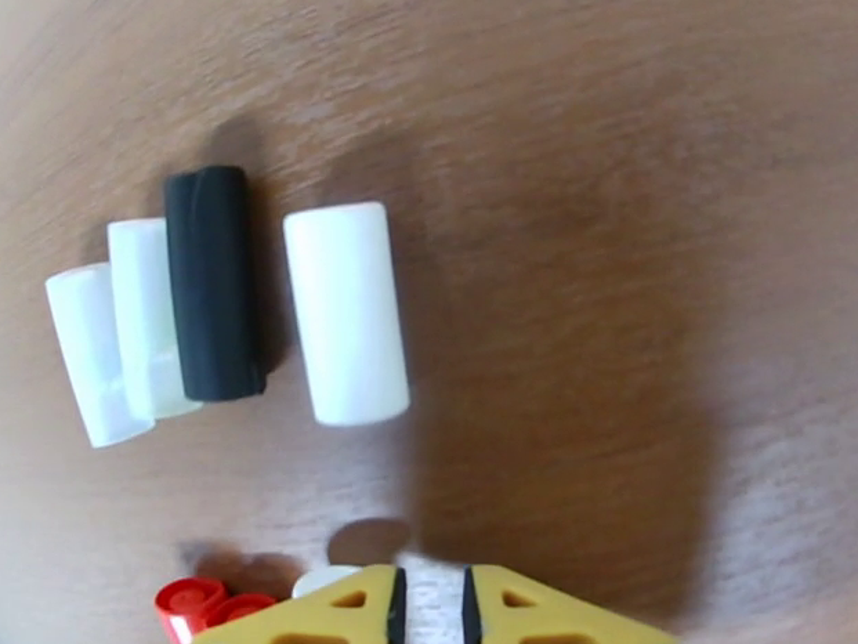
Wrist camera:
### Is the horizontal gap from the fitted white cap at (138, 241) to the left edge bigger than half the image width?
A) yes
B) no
B

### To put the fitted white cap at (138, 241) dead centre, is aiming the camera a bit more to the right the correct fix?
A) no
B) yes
A

